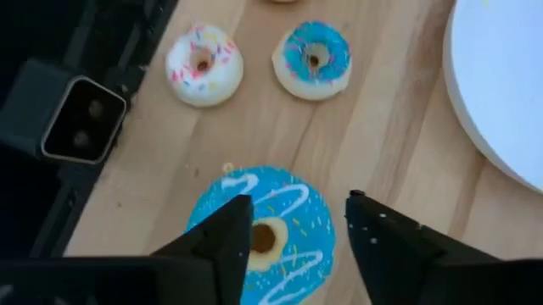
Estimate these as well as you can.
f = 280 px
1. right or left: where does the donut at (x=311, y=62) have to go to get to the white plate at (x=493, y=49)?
Right
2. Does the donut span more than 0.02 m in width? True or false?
True
